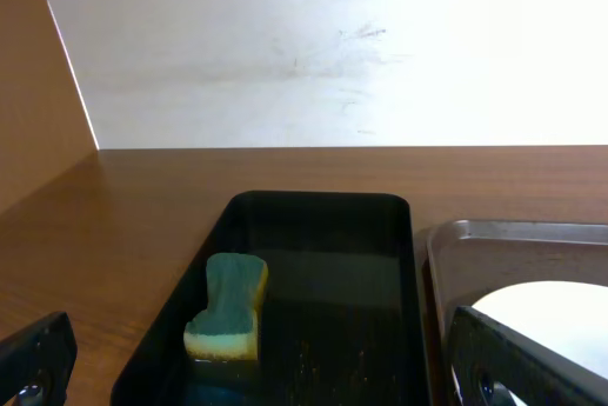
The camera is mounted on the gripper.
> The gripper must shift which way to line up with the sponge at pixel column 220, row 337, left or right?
left
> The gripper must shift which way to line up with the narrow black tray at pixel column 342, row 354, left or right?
right
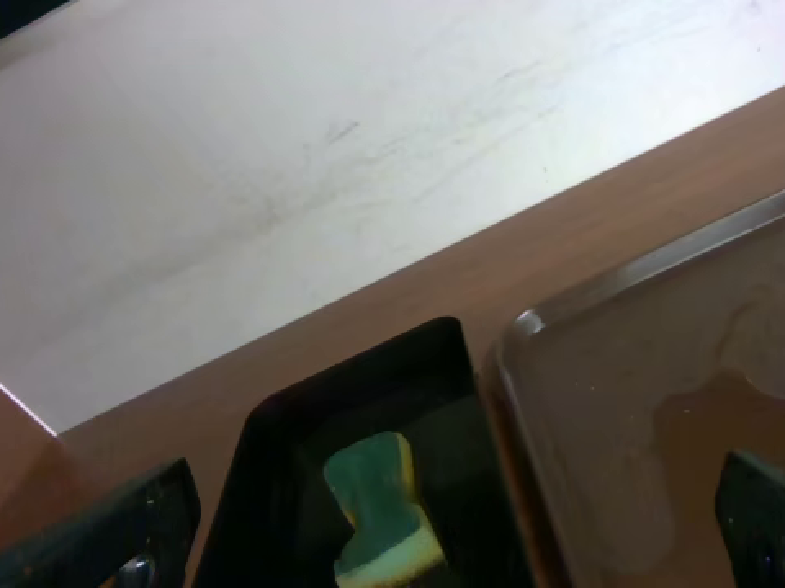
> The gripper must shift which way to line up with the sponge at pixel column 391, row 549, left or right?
left
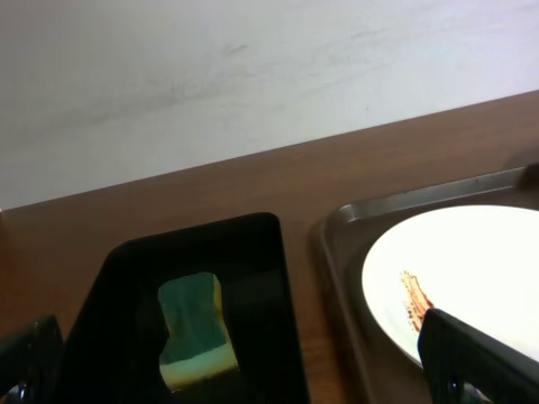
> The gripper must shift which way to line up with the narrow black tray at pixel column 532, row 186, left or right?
right
